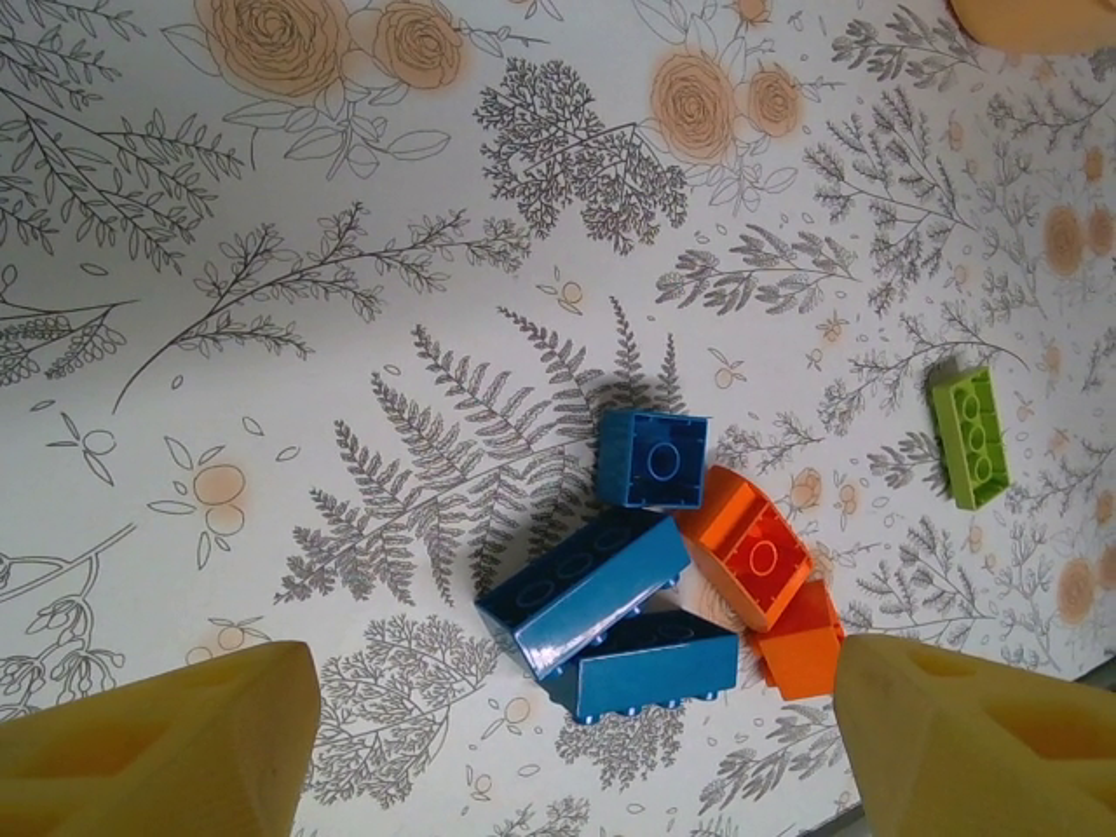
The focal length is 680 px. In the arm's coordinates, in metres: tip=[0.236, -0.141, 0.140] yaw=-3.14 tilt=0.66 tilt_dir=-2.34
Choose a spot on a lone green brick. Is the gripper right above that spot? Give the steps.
Lone green brick: at (970, 438)
Spot straight below the gripper: (374, 537)
Gap right in the picture ≈ 0.277 m
Gap up in the picture ≈ 0.024 m
Picture right, in the arm's axes = (cos(yaw), sin(yaw)) = (cos(-3.14), sin(-3.14)) = (-1.000, -0.002)
Picture up, in the arm's axes = (-sin(yaw), cos(yaw)) = (0.002, -1.000)
Move = gap right × picture right + gap up × picture up = 0.277 × (-1.000, -0.002) + 0.024 × (0.002, -1.000) = (-0.277, -0.025) m
New position = tip + move = (0.236, -0.141) + (-0.277, -0.025) = (-0.041, -0.166) m
Length of the move = √((-0.277)² + (-0.025)²) = 0.278 m
Lined up (within 0.02 m)? 0.278 ≥ 0.02, so no
